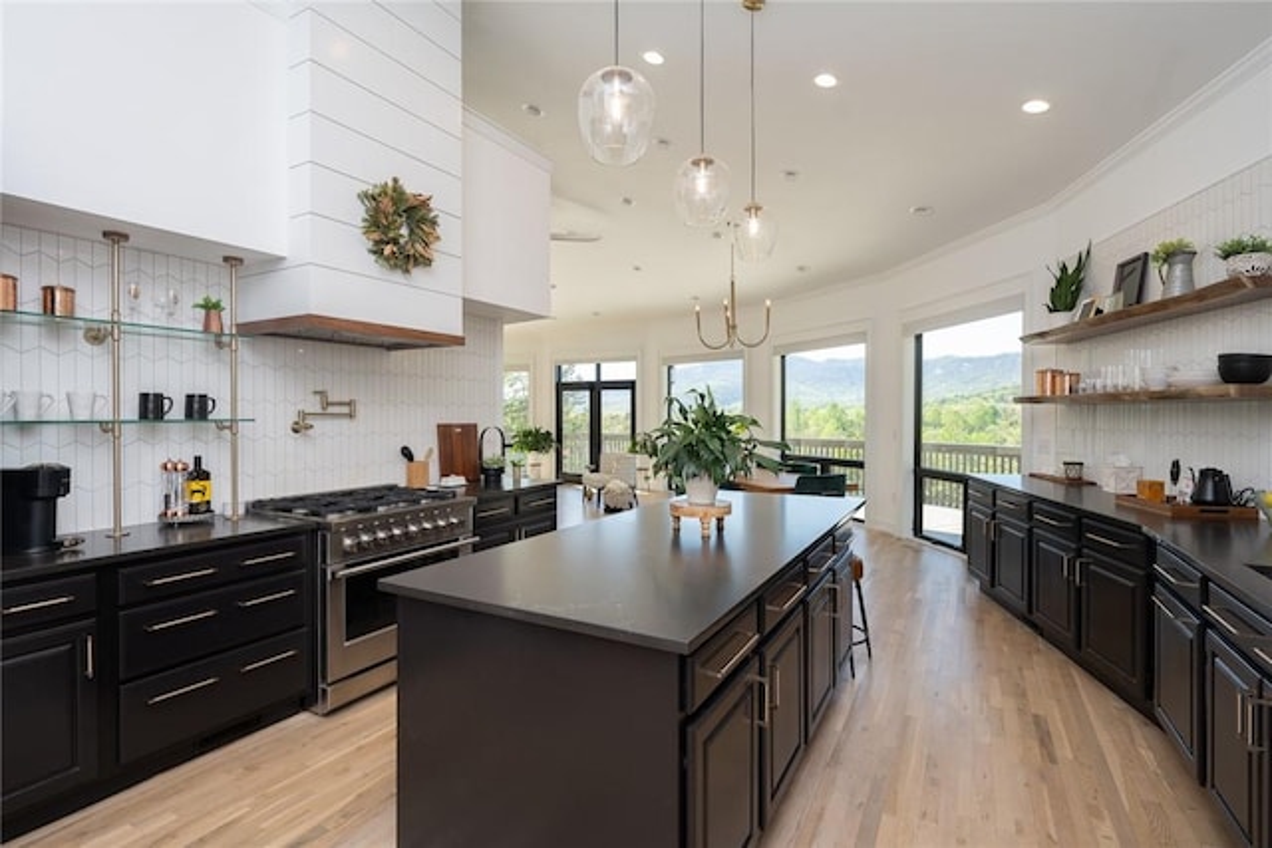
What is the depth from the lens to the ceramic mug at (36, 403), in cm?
240.6
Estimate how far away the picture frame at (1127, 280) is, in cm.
400.4
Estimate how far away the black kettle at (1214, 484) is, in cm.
312.1
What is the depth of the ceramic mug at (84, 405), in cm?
258.8
